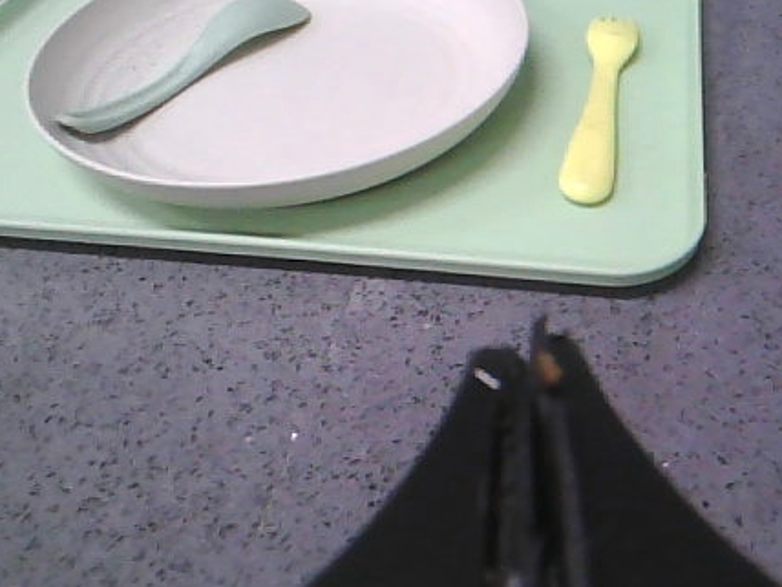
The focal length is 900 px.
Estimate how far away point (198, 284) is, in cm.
33.4
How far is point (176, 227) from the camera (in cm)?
35.5
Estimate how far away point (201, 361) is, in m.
0.304
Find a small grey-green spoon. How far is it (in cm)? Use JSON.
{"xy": [256, 15], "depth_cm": 45.8}
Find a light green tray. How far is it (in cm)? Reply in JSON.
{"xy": [481, 211], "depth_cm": 35.7}
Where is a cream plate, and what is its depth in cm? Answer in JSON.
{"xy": [412, 46], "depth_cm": 45.7}
